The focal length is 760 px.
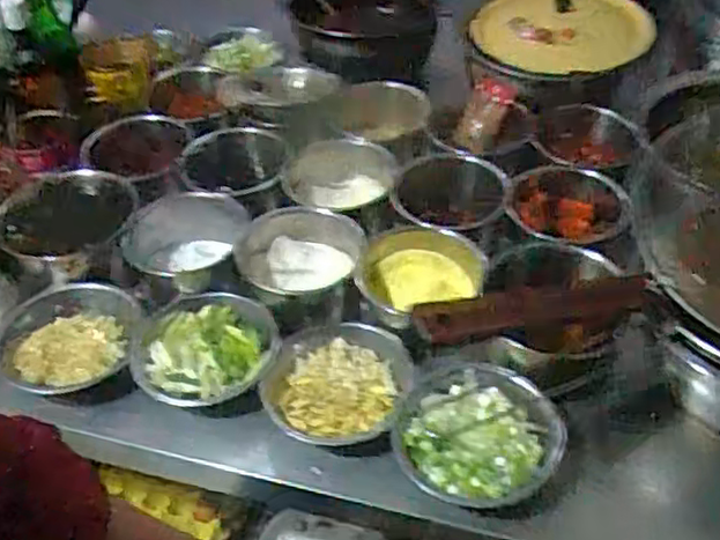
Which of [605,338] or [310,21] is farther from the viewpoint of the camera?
[310,21]

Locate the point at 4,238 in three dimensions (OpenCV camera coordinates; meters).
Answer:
(-0.468, -0.041, 1.020)

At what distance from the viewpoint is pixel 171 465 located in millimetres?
850

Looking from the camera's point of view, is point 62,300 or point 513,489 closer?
point 513,489

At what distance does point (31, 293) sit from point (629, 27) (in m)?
0.917

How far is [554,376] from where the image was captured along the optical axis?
823 millimetres

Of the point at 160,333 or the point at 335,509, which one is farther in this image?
the point at 160,333

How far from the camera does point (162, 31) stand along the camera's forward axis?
1.510 meters

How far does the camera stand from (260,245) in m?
1.020

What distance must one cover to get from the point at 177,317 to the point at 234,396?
167mm

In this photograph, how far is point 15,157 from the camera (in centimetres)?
108.0

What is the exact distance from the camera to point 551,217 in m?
1.052

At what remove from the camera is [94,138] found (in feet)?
3.973

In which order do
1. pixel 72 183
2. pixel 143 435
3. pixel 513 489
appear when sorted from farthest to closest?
pixel 72 183
pixel 143 435
pixel 513 489

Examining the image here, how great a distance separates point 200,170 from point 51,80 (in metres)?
0.266

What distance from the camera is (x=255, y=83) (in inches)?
44.66

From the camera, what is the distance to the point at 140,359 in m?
0.914

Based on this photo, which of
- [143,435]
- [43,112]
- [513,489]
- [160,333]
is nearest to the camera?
[513,489]

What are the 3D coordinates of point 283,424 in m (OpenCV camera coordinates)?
(-0.082, 0.168, 0.828)

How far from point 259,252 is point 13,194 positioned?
0.350 m

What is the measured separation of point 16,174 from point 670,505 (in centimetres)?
93.2

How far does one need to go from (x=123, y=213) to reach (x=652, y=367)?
2.322 ft

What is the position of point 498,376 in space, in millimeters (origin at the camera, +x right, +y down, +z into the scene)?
(155, 118, 842)
